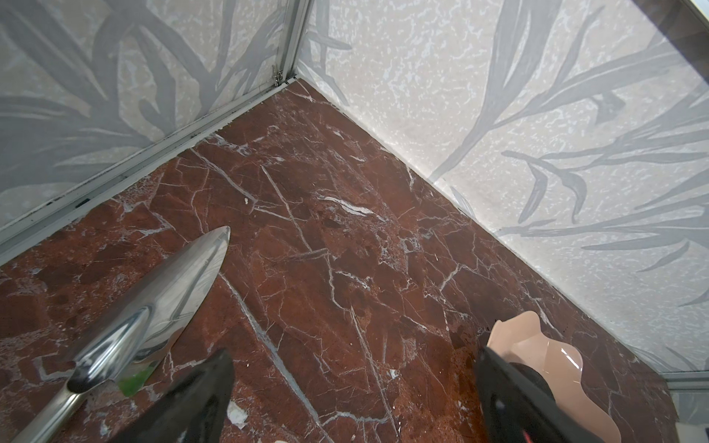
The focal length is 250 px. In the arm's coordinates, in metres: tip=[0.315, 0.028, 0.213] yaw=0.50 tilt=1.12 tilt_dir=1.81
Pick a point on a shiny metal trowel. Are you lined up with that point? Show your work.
Shiny metal trowel: pixel (164, 299)
Where the gripper would land if lowered straight down: (255, 386)
Offset right in the picture ≈ -0.095 m
Offset up in the picture ≈ 0.063 m
Picture right, in the arm's axes = (cos(yaw), sin(yaw)) = (cos(0.50), sin(0.50)) = (0.878, 0.479)
Picture up, in the arm's axes = (-sin(yaw), cos(yaw)) = (-0.479, 0.878)
Move = offset right * picture right + offset up * picture up = -0.095 * (0.878, 0.479) + 0.063 * (-0.479, 0.878) = (-0.114, 0.010) m
Goal = tip + move = (0.315, 0.028) + (-0.114, 0.010) = (0.201, 0.038) m
Length of the move = sqrt((-0.114)^2 + 0.010^2) = 0.114 m
Lined up (within 0.02 m)? 0.114 >= 0.02, so no
